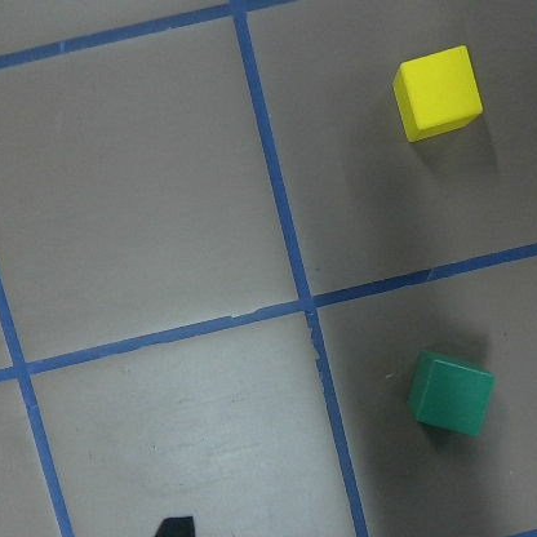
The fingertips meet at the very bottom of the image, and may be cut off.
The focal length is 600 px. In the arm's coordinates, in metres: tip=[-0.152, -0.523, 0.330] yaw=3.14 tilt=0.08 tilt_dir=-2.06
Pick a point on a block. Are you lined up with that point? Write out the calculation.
Block: pixel (451, 390)
Where the gripper would land: (331, 363)
Gap right in the picture ≈ 0.088 m
Gap up in the picture ≈ -0.017 m
Picture right, in the arm's axes = (cos(yaw), sin(yaw)) = (cos(3.14), sin(3.14)) = (-1.000, 0.002)
Picture up, in the arm's axes = (-sin(yaw), cos(yaw)) = (-0.002, -1.000)
Move = gap right * picture right + gap up * picture up = 0.088 * (-1.000, 0.002) + (-0.017) * (-0.002, -1.000) = (-0.088, 0.017) m
Goal = tip + move = (-0.152, -0.523) + (-0.088, 0.017) = (-0.240, -0.506) m
Length of the move = sqrt((-0.088)^2 + 0.017^2) = 0.090 m
Lined up (within 0.02 m)? 0.090 >= 0.02, so no
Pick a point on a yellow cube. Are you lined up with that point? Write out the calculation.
Yellow cube: pixel (434, 87)
Where the gripper would land: (331, 363)
Gap right in the picture ≈ 0.077 m
Gap up in the picture ≈ 0.205 m
Picture right, in the arm's axes = (cos(yaw), sin(yaw)) = (cos(3.14), sin(3.14)) = (-1.000, 0.002)
Picture up, in the arm's axes = (-sin(yaw), cos(yaw)) = (-0.002, -1.000)
Move = gap right * picture right + gap up * picture up = 0.077 * (-1.000, 0.002) + 0.205 * (-0.002, -1.000) = (-0.077, -0.205) m
Goal = tip + move = (-0.152, -0.523) + (-0.077, -0.205) = (-0.229, -0.728) m
Length of the move = sqrt((-0.077)^2 + (-0.205)^2) = 0.219 m
Lined up (within 0.02 m)? 0.219 >= 0.02, so no
